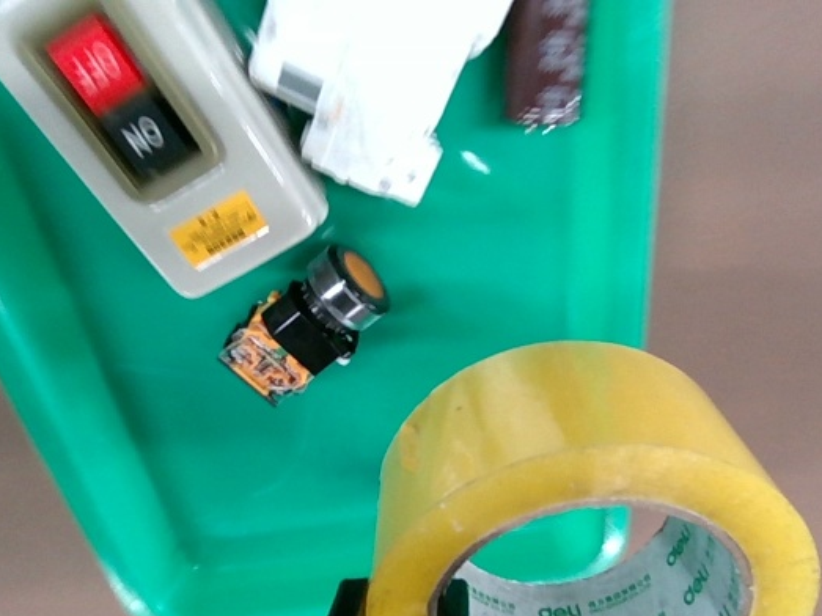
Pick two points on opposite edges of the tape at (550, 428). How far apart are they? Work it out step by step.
Actual span ≈ 9.9 cm
Opposite edges: (379, 527), (809, 534)
Span in pixels = √((809 - 379)² + (534 - 527)²) = 430 px
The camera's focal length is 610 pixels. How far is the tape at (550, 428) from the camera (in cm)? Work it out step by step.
Distance = focal length × actual span / span in pixels = 610 × 9.9 / 430 = 14.0 cm
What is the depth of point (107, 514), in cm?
28.4
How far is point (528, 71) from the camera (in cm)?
20.5
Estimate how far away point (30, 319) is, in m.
0.238
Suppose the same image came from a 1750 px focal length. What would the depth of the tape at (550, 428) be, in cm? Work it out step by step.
Distance = focal length × actual span / span in pixels = 1750 × 9.9 / 430 = 40.3 cm
